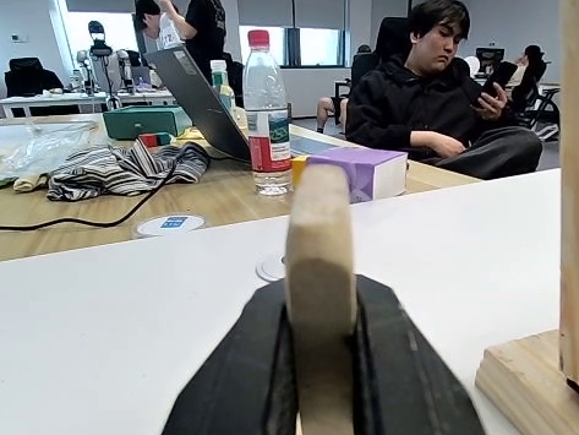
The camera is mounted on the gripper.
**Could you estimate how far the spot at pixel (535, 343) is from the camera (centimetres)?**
Roughly 15.7cm from the viewpoint.

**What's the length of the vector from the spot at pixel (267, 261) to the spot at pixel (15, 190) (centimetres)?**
Close to 45.8cm.

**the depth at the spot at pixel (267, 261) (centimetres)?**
I'd say 27.4cm.

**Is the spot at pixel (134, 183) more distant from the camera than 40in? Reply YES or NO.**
NO

